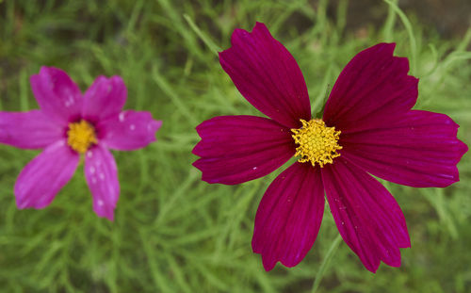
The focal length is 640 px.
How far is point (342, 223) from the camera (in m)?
0.174
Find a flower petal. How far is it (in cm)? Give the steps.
Pixel: (409, 150)
Edge pixels: (342, 150), (466, 150)
Size in the image = 466 - 342 = 124 px
Actual size ≈ 3.3 cm
Distance = focal length × actual size / size in the image = 640 × 3.3 / 124 = 17.0 cm
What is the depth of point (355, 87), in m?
0.172
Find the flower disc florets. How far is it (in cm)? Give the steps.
Pixel: (316, 142)
Edge pixels: (300, 127), (334, 157)
Size in the image = √((334 - 300)² + (157 - 127)²) = 45 px
Actual size ≈ 1.3 cm
Distance = focal length × actual size / size in the image = 640 × 1.3 / 45 = 18.5 cm
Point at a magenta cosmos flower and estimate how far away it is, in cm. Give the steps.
Pixel: (327, 149)
Edge pixels: (210, 119), (447, 185)
Size in the image = √((447 - 210)² + (185 - 119)²) = 246 px
Actual size ≈ 6.6 cm
Distance = focal length × actual size / size in the image = 640 × 6.6 / 246 = 17.2 cm
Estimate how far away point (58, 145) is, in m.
0.228
